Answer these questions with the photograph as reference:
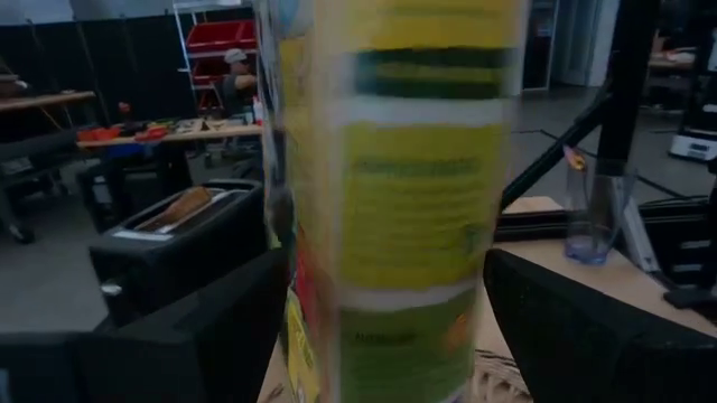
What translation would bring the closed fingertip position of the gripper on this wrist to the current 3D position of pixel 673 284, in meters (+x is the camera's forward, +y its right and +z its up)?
(0.383, 0.419, -0.091)

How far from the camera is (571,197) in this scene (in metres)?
0.555

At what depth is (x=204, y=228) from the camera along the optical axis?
0.410 meters

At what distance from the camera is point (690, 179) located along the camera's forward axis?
2806 millimetres

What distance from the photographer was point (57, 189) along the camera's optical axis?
368.8 centimetres

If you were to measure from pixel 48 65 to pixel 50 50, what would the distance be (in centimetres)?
16.2

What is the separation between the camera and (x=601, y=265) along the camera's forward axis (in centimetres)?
54.7

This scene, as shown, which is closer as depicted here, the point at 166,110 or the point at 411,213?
the point at 411,213

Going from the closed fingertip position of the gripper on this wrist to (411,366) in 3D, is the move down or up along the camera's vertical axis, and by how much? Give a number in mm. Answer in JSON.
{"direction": "down", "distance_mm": 25}

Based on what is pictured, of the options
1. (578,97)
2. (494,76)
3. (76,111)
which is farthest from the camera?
(578,97)

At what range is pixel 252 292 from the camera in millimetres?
78

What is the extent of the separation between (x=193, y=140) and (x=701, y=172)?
406.9 centimetres

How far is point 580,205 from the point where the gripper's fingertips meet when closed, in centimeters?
54.5

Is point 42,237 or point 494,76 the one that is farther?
point 42,237

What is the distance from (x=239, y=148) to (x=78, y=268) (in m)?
1.769

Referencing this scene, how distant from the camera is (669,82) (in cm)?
383.3

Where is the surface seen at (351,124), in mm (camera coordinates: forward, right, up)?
(82, -2, 18)

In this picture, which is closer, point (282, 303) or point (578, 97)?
point (282, 303)

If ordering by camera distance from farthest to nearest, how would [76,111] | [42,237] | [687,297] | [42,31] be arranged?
[42,31] > [76,111] > [42,237] > [687,297]

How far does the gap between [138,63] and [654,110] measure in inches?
245.06

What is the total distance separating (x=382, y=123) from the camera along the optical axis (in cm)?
8.0

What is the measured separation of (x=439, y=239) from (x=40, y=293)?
2933 millimetres

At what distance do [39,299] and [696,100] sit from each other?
524.2 cm

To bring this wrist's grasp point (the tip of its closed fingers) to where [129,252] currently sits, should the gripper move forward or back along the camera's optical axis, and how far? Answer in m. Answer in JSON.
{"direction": "forward", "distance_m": 0.255}

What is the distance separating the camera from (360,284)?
0.093 m

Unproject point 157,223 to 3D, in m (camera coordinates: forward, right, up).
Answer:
(0.426, -0.240, -0.022)

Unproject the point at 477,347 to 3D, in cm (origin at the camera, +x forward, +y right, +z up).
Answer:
(41.7, 13.5, -16.5)
